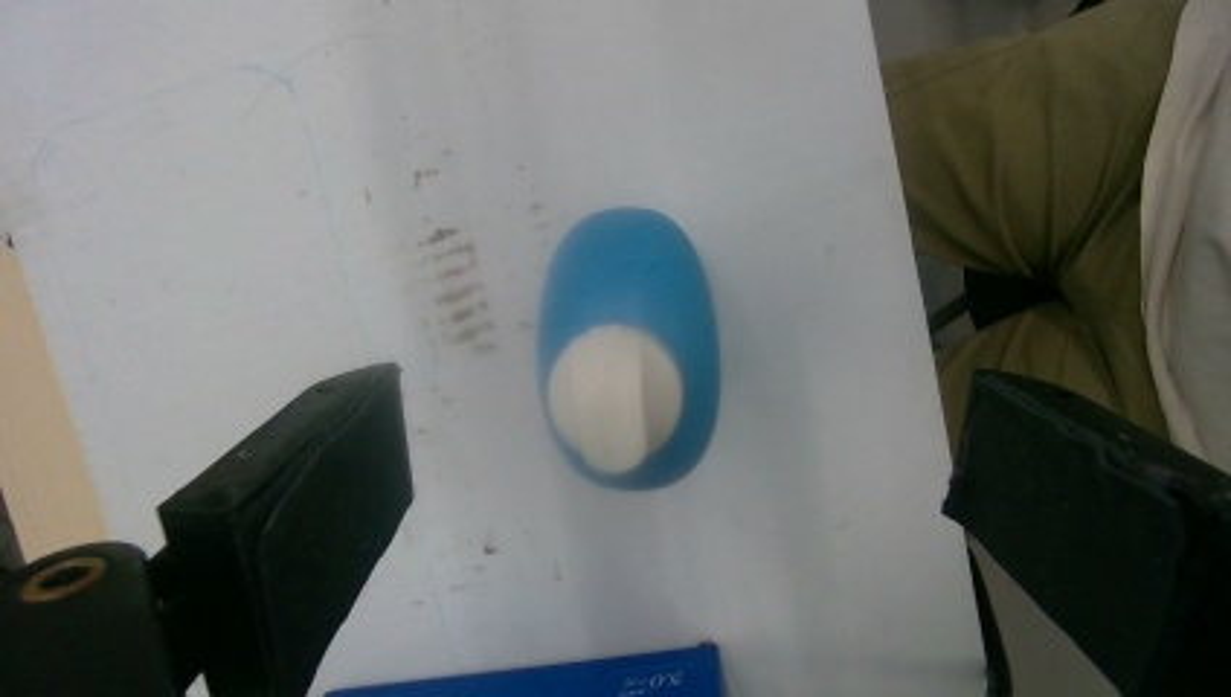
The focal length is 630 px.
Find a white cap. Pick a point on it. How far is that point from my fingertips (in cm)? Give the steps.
Where the fingertips would meet: pixel (670, 390), depth ≈ 11.4 cm
White cap: pixel (611, 396), depth ≈ 14.3 cm
Ahead = object depth - fingertip depth = 14.3 - 11.4 = 2.9 cm
Right of the fingertips ≈ -1.1 cm
Down from the fingertips ≈ 0.3 cm
Total distance = √(ahead² + right² + down²) = √(2.9² + (-1.1)² + 0.3²) = 3.1 cm
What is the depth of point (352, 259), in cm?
35.4
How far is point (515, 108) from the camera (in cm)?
33.4
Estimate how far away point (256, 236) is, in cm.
36.0
